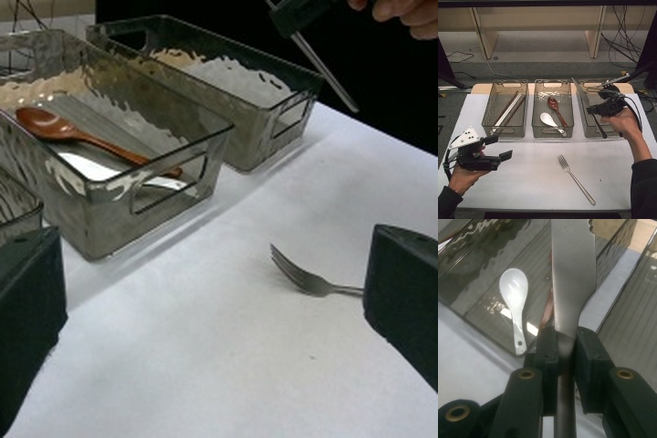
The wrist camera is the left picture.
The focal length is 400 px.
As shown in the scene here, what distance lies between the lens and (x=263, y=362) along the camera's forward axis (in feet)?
0.866

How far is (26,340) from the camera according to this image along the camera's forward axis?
2.98 inches

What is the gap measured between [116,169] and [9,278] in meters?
0.322

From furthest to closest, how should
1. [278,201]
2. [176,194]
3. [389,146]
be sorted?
[389,146]
[278,201]
[176,194]

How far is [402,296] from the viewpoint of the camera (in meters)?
0.090

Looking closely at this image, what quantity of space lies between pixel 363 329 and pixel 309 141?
28.3cm

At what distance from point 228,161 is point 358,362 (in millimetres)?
238

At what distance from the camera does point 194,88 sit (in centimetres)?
42.3

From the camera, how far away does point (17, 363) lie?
7.2cm

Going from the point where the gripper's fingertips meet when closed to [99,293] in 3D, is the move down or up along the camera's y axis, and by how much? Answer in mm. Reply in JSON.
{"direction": "down", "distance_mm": 45}

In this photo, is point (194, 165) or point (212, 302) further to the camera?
point (194, 165)

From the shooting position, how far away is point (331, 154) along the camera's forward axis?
0.508 meters

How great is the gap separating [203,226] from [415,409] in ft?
0.658

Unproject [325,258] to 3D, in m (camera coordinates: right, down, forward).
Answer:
(0.093, 0.035, 0.357)

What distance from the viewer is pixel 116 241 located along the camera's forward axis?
0.965 feet

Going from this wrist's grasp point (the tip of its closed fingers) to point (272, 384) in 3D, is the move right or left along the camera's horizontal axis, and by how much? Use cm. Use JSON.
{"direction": "right", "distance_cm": 3.4}

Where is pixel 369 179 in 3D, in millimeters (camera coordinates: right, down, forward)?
(174, -46, 478)

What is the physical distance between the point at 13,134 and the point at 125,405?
0.680ft

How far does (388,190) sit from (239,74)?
244 millimetres

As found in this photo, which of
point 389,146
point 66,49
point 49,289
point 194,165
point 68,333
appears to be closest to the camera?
point 49,289

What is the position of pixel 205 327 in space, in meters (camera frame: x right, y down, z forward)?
(-0.010, 0.075, 0.273)

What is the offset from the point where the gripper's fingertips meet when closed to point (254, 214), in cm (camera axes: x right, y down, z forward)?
(3.3, -1.2, 26.7)

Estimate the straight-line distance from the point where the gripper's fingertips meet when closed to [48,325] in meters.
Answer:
0.050

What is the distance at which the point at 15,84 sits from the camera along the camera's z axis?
16.86 inches

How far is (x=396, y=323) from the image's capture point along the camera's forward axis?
92mm

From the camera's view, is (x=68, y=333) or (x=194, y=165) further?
(x=194, y=165)

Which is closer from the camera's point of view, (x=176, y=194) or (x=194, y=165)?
(x=176, y=194)
